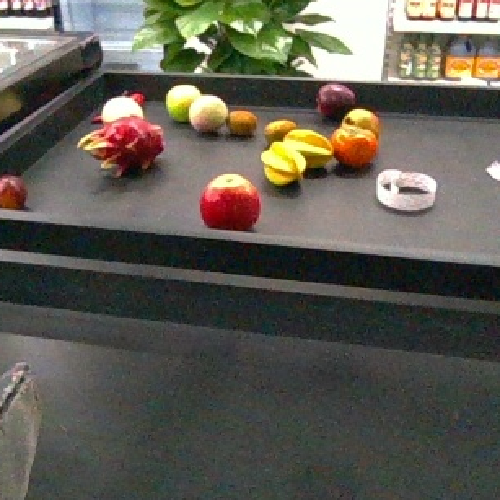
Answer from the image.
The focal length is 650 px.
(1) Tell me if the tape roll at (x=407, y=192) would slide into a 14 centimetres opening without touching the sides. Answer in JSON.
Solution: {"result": true}
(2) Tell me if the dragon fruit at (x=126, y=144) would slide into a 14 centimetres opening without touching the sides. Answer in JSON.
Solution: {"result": true}
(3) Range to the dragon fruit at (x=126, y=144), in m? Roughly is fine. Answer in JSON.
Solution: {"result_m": 1.19}
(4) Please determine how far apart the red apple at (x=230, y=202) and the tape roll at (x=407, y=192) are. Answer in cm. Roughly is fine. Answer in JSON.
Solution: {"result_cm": 34}
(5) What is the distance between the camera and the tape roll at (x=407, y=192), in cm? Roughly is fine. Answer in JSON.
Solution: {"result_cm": 113}
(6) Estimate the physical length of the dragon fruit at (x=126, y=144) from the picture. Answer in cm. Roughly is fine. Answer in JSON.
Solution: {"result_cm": 14}
